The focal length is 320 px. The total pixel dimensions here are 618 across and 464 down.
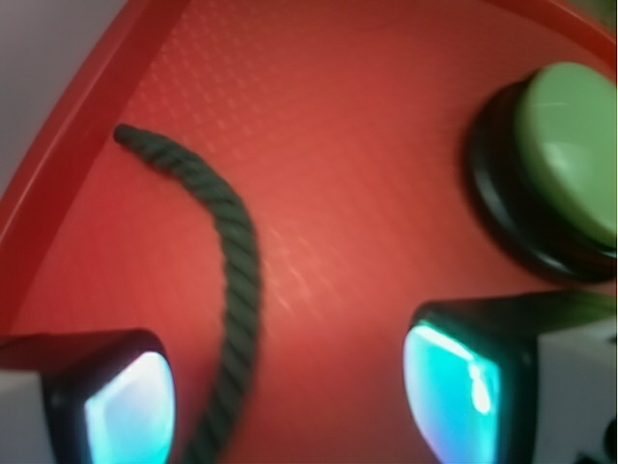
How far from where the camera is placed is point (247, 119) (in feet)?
0.434

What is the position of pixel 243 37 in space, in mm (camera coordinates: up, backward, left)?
(93, -144, 23)

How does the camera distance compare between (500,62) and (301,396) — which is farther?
(500,62)

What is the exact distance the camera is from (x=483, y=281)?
0.380 feet

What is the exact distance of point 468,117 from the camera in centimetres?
13.5

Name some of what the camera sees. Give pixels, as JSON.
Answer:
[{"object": "rope", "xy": [238, 261]}]

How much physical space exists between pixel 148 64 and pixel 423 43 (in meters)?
0.129

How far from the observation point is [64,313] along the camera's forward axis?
10.9 cm

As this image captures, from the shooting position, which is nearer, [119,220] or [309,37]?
[119,220]

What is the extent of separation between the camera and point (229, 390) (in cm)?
10.2

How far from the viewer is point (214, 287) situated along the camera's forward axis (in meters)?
0.113

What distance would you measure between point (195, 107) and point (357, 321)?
108 millimetres

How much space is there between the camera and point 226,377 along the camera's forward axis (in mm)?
103

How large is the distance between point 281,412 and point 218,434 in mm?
21

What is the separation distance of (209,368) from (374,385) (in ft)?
0.183

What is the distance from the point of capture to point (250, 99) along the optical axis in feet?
0.443

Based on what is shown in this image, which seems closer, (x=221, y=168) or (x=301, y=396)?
(x=301, y=396)

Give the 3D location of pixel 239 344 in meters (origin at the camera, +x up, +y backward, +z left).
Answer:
(-0.036, -0.106, 0.018)
